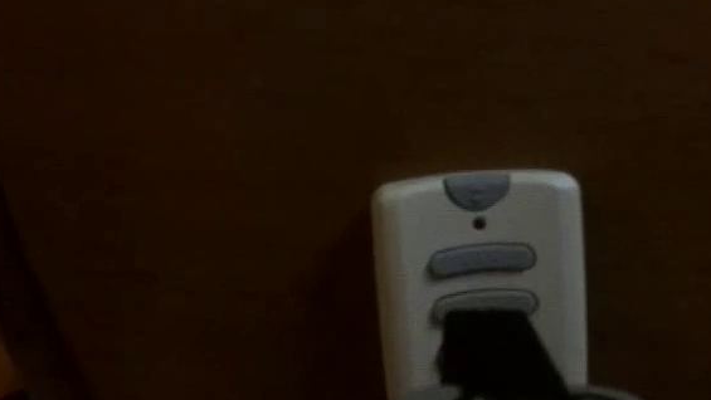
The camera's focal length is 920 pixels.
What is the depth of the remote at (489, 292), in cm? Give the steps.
True size ≈ 5.1 cm
Edge pixels: (376, 301), (585, 286)
Size in pixels = √((585 - 376)² + (301 - 286)²) = 210 px
Depth = focal length · true size / size in pixels = 920 · 5.1 / 210 = 22.3 cm
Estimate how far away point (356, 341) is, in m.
0.249
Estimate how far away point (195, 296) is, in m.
0.247
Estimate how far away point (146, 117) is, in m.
0.236
